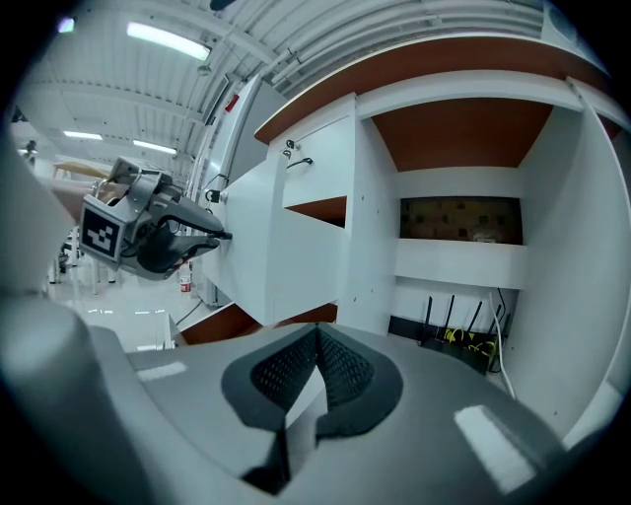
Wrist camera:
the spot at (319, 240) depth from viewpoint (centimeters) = 19.3
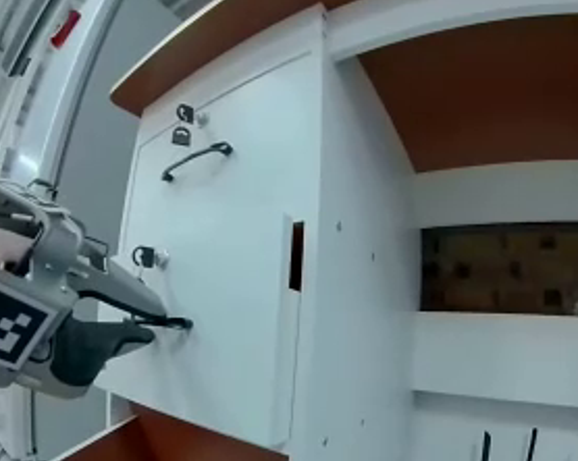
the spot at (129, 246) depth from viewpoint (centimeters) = 41.0
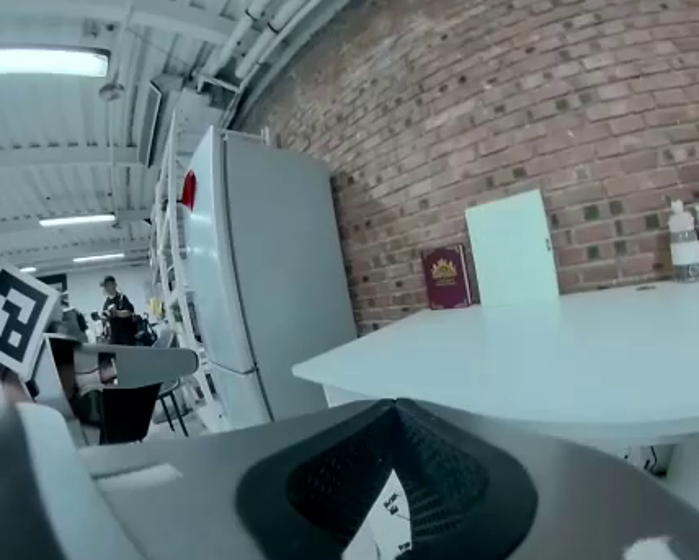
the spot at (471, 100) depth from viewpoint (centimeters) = 66.6
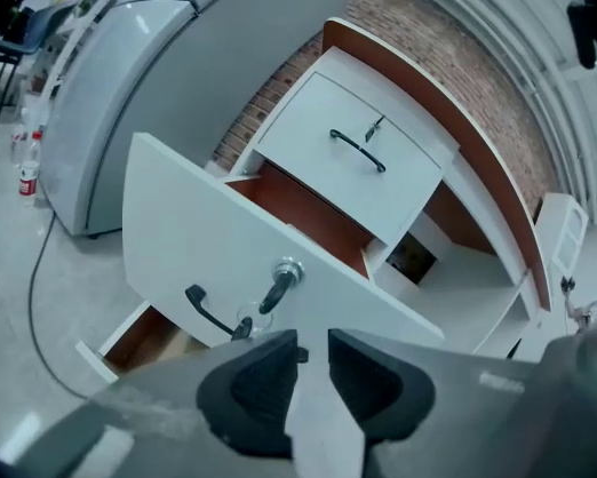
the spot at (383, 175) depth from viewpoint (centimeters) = 27.0
